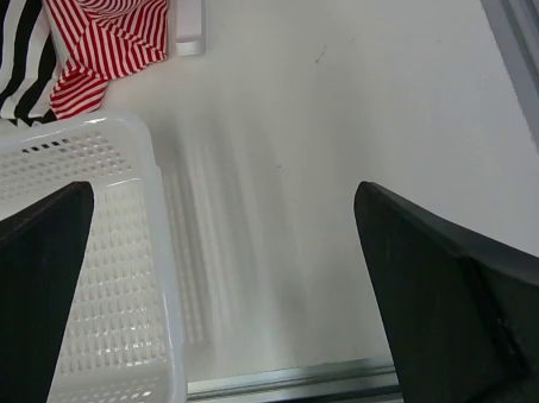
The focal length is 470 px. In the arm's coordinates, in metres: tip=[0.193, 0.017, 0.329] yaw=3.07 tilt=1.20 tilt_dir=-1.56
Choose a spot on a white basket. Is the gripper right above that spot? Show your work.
White basket: pixel (120, 359)
Going straight down, the gripper lands at: (295, 254)
Offset right in the image ≈ -0.174 m
Offset up in the image ≈ -0.096 m
Image right, in the arm's axes = (cos(yaw), sin(yaw)) = (cos(3.07), sin(3.07)) = (-0.997, 0.072)
Image up, in the arm's axes = (-sin(yaw), cos(yaw)) = (-0.072, -0.997)
Move = offset right × image right + offset up × image up = -0.174 × (-0.997, 0.072) + (-0.096) × (-0.072, -0.997) = (0.180, 0.083) m
Goal = tip + move = (0.193, 0.017) + (0.180, 0.083) = (0.373, 0.100) m
Distance to move = √(0.180² + 0.083²) = 0.198 m
Lined up (within 0.02 m)? 0.198 ≥ 0.02, so no
